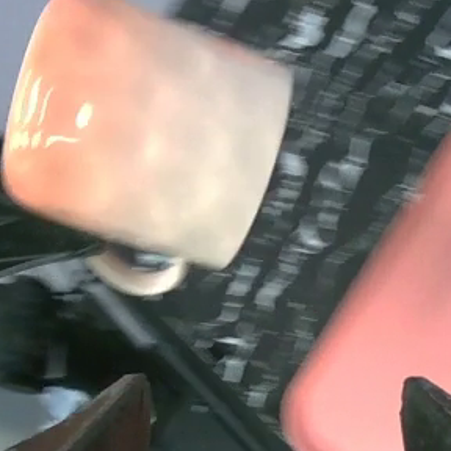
### Could you tell me the width of the mug seen at (147, 121)? Report lengths in inches.
about 3.5 inches

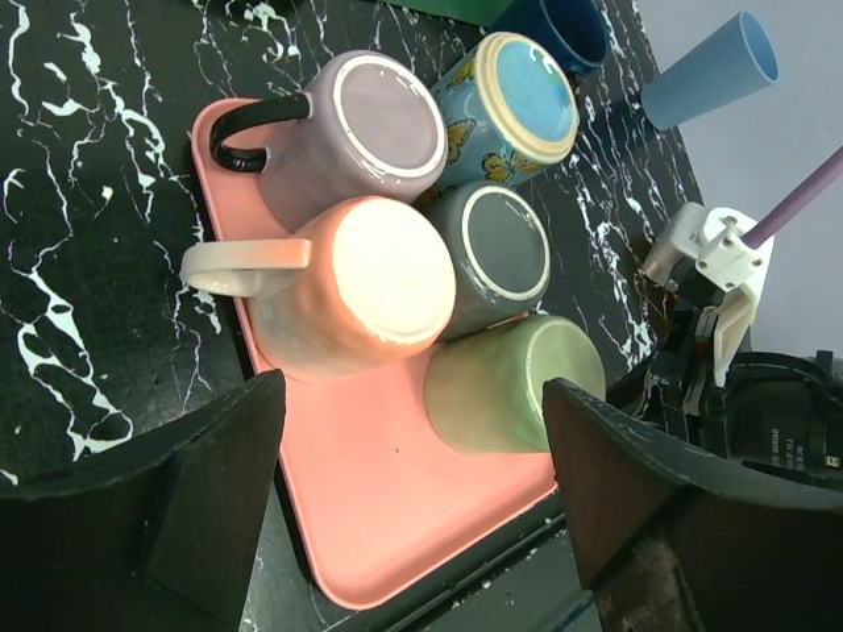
### Could you tell me the width of the peach mug seen at (349, 295)? Report lengths in inches.
about 3.0 inches

